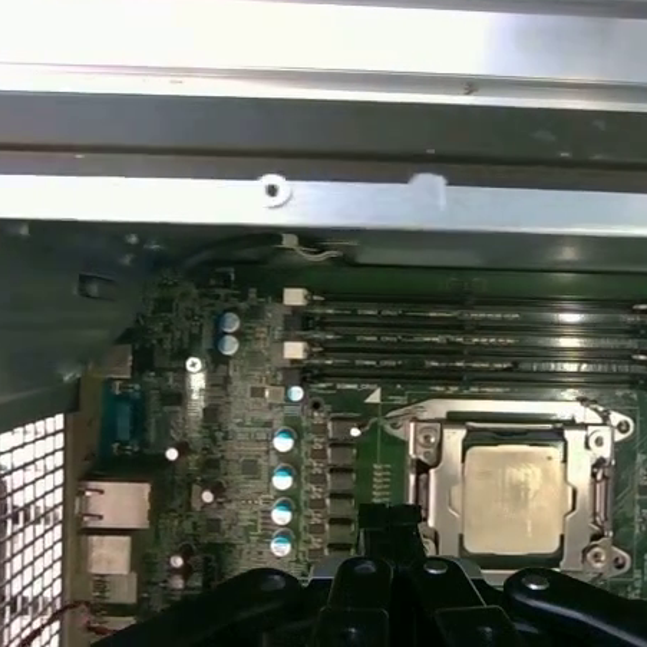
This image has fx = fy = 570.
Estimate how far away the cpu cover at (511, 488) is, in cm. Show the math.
True size: about 8.2 cm
Edges: (404, 485), (609, 491)
Size in pixels = sqrt((609 - 404)^2 + (491 - 485)^2) = 205 px
Distance = focal length * true size / size in pixels = 570 * 8.2 / 205 = 22.8 cm
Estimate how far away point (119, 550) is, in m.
0.202
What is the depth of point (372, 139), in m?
0.083
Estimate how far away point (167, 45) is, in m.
0.258
